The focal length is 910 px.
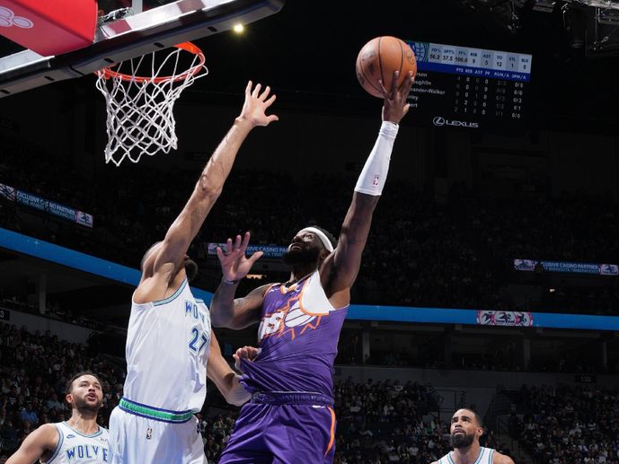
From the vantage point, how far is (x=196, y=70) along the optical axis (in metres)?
6.79

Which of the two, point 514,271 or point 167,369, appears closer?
point 167,369

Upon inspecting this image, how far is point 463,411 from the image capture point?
24.7 feet

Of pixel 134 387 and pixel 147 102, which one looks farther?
pixel 147 102

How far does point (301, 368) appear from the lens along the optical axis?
423 cm

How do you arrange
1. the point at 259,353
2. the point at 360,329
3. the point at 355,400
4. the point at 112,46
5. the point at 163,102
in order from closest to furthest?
the point at 259,353
the point at 112,46
the point at 163,102
the point at 355,400
the point at 360,329

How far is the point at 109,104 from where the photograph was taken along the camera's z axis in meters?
6.74

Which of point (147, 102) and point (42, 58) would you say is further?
point (147, 102)

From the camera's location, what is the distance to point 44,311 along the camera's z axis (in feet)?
79.5

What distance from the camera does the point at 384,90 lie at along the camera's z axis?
462cm

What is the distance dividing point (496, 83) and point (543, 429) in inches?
416

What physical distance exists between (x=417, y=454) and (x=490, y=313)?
6755mm

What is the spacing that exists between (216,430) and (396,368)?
10.3 metres

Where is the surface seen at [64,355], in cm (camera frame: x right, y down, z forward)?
(-580, 293, 2151)

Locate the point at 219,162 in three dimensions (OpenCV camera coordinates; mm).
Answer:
(-449, -345, 4545)

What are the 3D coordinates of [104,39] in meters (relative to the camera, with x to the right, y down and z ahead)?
(-1.18, -1.11, 5.28)

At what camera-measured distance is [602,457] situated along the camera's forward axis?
79.0ft

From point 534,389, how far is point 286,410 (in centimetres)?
2550

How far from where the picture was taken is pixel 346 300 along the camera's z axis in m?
4.39

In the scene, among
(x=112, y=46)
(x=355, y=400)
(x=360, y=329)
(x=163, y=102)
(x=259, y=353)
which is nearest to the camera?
(x=259, y=353)

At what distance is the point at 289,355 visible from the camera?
4262 millimetres

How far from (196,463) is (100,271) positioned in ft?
66.1

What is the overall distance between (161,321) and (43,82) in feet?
6.37
